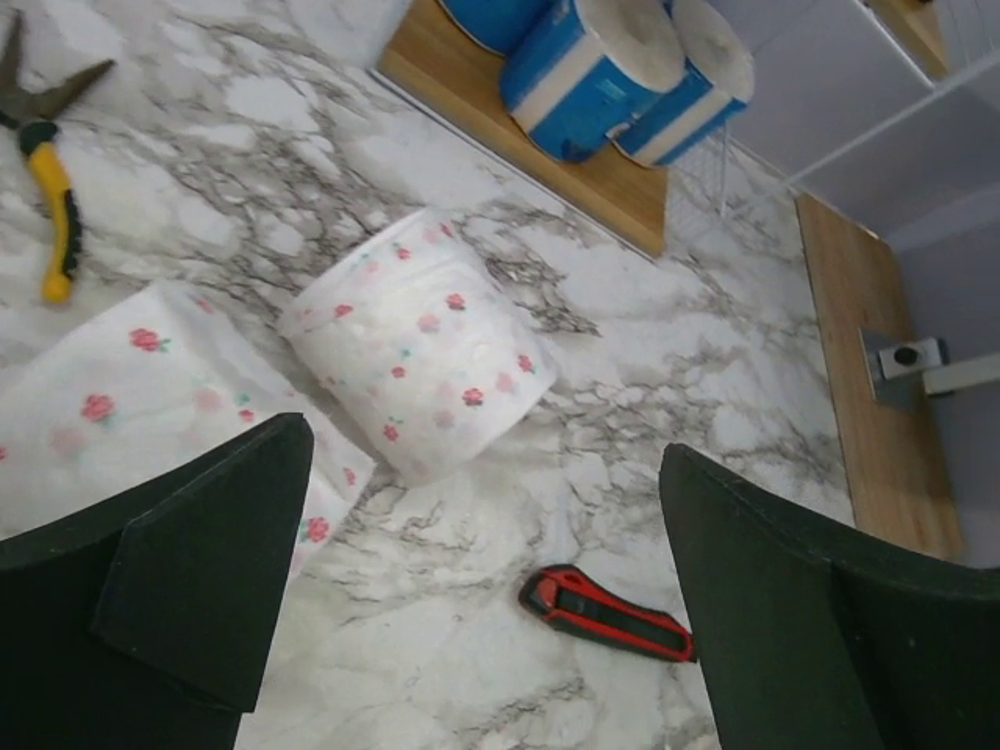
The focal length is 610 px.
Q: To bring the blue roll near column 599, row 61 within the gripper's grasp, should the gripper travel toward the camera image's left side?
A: No
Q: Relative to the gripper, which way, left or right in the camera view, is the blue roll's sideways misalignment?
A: Right
